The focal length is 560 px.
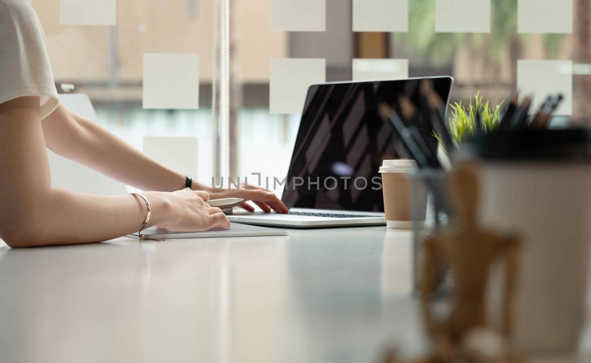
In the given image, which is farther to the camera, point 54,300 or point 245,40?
point 245,40

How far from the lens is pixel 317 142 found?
1.50m

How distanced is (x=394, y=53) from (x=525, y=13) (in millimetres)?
544

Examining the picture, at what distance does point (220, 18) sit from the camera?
7.25 ft

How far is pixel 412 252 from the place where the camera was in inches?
15.4

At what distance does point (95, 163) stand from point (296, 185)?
520 millimetres

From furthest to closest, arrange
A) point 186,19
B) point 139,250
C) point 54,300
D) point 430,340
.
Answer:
point 186,19 → point 139,250 → point 54,300 → point 430,340

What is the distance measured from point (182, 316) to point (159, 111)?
1.95 m

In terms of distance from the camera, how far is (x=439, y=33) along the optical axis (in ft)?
7.22

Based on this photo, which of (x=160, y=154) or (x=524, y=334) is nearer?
(x=524, y=334)

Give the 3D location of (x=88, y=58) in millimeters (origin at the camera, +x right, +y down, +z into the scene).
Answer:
(-824, -487, 2211)

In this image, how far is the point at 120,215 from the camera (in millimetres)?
861

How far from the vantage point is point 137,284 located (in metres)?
0.49

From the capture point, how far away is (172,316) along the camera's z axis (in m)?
0.37

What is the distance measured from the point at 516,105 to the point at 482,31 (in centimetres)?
179

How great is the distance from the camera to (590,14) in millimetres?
2221

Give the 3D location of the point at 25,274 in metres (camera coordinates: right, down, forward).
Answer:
(-0.27, 0.09, 0.56)

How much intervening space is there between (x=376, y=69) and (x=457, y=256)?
6.76ft

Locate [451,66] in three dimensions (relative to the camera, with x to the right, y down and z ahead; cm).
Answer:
(62, -46, 221)

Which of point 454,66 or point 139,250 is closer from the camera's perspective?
point 139,250

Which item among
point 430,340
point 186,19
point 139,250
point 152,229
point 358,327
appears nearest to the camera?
point 430,340

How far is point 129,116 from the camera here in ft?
7.29

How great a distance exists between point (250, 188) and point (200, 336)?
1.13 metres
